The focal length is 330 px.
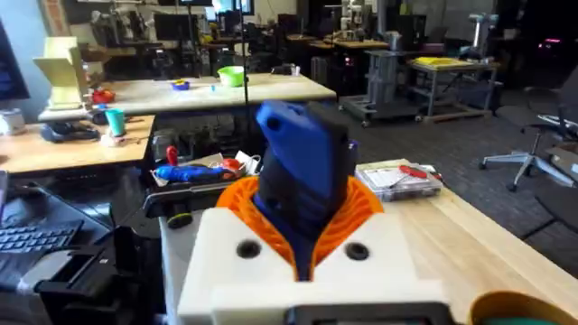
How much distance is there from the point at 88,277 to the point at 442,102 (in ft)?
14.753

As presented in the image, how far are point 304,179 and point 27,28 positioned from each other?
3066mm

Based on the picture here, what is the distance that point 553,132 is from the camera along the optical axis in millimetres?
2377

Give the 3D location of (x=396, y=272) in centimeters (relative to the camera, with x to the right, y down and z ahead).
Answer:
(3.3, 3.7, 10.6)

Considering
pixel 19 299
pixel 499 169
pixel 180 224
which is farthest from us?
pixel 499 169

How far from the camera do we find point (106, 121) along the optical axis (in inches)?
78.37

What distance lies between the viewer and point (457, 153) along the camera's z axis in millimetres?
3094

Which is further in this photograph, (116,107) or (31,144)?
(116,107)

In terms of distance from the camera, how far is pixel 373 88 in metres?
4.224

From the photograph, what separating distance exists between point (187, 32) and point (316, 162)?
13.890 ft

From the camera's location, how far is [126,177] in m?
1.646

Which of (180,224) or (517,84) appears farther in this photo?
(517,84)

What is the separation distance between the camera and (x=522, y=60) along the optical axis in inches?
200.89

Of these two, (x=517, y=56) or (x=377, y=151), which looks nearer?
(x=377, y=151)

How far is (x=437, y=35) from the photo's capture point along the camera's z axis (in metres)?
4.880

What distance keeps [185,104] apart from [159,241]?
6.769 ft

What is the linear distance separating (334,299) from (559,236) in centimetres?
250.0

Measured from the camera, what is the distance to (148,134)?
5.894 ft

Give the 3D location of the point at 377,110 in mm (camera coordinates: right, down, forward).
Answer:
(1014, -571, 3986)

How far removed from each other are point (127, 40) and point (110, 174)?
301.0 cm

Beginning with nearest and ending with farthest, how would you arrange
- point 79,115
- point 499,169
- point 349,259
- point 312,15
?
point 349,259
point 79,115
point 499,169
point 312,15

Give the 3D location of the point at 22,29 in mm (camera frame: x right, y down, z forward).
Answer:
(-1913, -910, 2330)

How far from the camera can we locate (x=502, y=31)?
490.3cm
